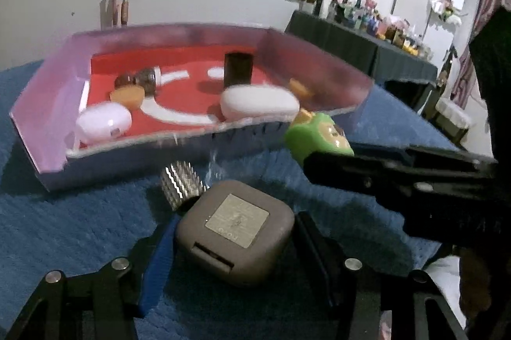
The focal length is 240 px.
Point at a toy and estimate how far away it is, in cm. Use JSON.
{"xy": [316, 140], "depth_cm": 13.2}
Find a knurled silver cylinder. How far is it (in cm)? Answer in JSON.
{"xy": [183, 183], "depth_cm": 14.4}
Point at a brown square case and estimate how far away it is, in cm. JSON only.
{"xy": [235, 232], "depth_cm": 10.3}
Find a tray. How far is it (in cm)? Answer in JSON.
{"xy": [50, 93], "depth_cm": 17.0}
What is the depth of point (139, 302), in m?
0.062
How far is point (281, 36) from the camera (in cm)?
33.9
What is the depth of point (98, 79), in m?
0.276
